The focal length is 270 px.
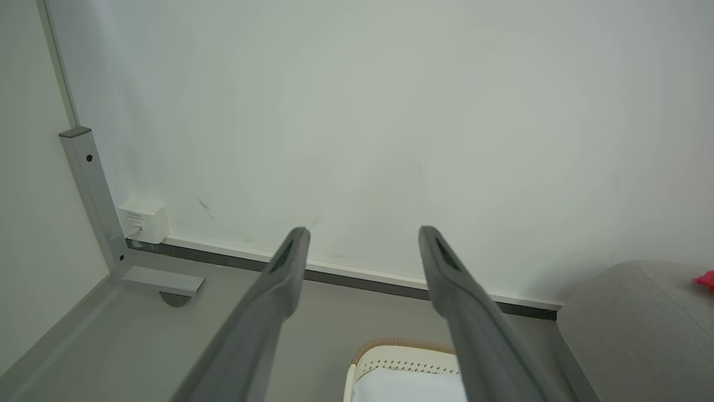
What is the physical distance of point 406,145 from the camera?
21.51 inches

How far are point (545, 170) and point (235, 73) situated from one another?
642mm

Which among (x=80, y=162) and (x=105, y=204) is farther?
(x=105, y=204)

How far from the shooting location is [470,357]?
0.211 feet

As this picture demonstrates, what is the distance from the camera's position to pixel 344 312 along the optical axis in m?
0.682

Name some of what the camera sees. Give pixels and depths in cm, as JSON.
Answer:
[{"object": "white wall box", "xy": [144, 220], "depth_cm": 61.7}]

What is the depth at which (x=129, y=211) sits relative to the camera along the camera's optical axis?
60.7 cm

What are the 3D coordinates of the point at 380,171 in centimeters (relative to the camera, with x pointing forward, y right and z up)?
(57.8, 4.8, 8.8)

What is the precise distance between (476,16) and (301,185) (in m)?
0.444

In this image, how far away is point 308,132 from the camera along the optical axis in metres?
0.541

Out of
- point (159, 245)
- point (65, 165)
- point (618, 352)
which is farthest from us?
point (159, 245)

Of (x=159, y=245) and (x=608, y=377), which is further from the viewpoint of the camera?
(x=159, y=245)

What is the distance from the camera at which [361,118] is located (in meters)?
0.524

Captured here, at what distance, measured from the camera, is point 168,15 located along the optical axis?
0.450 meters

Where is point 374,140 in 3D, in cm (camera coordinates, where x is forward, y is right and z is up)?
(54.5, 3.2, 14.6)

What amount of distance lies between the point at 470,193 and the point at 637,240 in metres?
0.455

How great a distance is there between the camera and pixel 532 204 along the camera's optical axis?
60.1 centimetres

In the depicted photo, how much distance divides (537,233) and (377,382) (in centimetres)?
49.4
